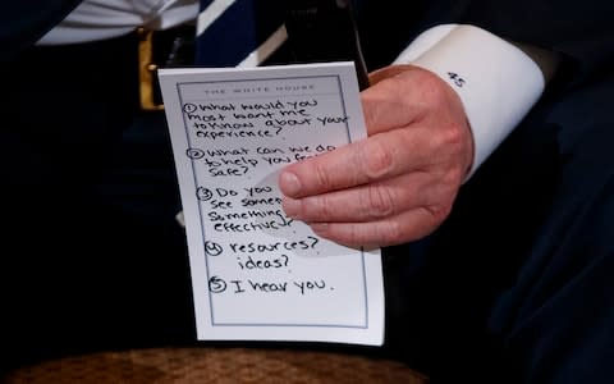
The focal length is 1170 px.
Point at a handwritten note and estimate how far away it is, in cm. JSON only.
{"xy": [248, 211], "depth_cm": 62.2}
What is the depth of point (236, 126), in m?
0.59
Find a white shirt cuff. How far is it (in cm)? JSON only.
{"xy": [480, 80], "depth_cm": 71.2}
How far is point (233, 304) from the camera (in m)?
0.64
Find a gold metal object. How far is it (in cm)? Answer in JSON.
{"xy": [147, 71], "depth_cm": 81.0}
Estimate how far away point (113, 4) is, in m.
0.77
